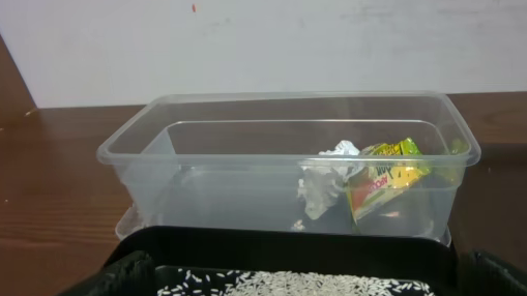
How far forward is the tub at (230,169), measured from the fingertips along where the gripper points in cm? I'd say 16.9 centimetres.
L/R offset to the tub at (230,169) from the tips in cm? Probably 6.1 centimetres to the left.
